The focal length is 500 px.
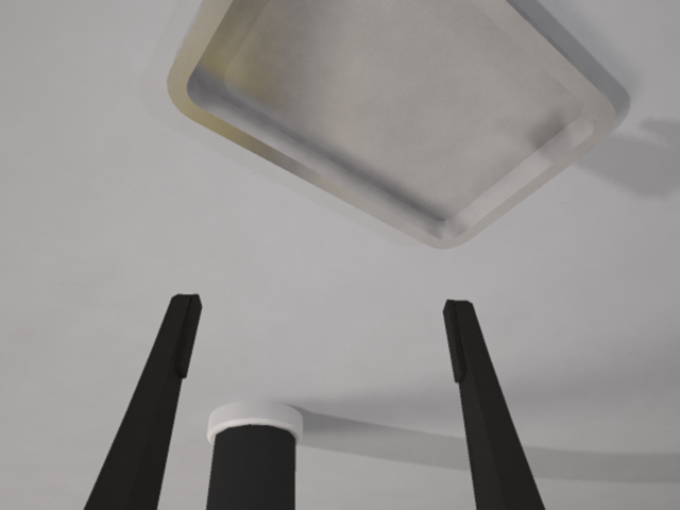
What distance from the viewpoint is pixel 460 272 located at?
0.324m

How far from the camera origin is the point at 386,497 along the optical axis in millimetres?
703

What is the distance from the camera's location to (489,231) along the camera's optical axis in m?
0.295

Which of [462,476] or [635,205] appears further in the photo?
[462,476]

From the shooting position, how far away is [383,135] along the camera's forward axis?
237mm

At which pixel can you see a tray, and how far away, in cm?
[394, 102], 22.4 cm

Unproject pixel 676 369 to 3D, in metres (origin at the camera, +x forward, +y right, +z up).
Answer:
(0.442, 0.300, -0.102)

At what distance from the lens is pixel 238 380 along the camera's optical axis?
0.422 meters

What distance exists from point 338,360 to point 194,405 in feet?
0.492

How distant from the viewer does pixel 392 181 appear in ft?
0.849

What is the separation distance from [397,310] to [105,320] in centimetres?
20.6

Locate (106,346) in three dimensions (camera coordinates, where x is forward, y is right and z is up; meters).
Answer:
(0.373, -0.176, -0.069)

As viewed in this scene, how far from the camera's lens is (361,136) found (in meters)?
0.237

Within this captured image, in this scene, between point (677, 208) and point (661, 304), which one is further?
point (661, 304)

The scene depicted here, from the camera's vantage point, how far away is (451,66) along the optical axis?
0.696 ft

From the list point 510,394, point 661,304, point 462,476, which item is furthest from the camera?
point 462,476

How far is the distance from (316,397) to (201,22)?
34.9cm

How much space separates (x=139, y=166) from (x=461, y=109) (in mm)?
159
